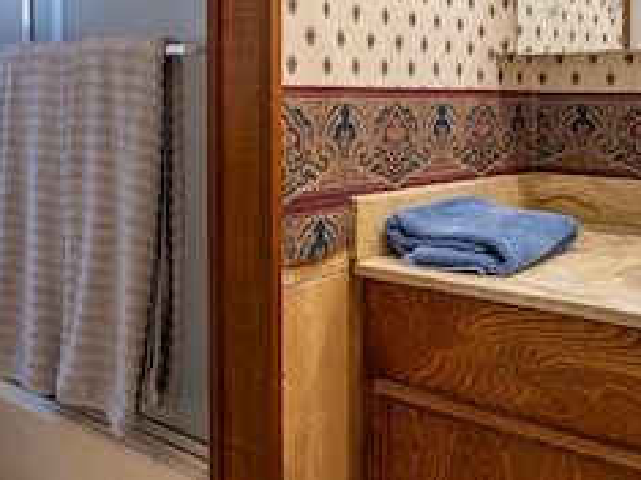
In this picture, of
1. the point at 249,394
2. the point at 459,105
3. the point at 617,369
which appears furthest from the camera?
the point at 459,105

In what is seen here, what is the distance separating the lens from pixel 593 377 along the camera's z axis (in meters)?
1.00

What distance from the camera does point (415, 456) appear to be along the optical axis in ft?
3.94

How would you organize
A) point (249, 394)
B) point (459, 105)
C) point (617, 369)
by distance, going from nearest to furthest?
1. point (617, 369)
2. point (249, 394)
3. point (459, 105)

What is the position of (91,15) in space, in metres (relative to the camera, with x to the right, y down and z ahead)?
(-0.43, -0.43, 1.55)

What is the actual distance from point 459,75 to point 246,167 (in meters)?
0.47

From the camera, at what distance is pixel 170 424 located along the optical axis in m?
1.49

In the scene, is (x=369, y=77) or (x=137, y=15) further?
(x=137, y=15)

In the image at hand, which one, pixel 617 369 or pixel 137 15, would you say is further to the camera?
pixel 137 15

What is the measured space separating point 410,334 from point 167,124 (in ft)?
1.79

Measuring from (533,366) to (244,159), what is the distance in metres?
0.46

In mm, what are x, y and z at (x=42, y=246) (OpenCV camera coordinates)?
(-507, 3, 1598)

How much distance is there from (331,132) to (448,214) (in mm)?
237

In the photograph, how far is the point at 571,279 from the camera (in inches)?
43.0

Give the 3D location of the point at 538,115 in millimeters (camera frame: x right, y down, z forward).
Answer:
(420, -240, 1547)

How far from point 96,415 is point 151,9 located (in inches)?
28.9

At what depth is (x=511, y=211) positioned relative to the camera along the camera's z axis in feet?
4.31

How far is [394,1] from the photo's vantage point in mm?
1218

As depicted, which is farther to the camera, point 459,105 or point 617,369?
point 459,105

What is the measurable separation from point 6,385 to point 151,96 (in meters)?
0.77

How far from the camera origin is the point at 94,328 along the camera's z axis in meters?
1.50

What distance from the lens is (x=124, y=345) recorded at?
1443mm

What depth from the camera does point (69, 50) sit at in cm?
150
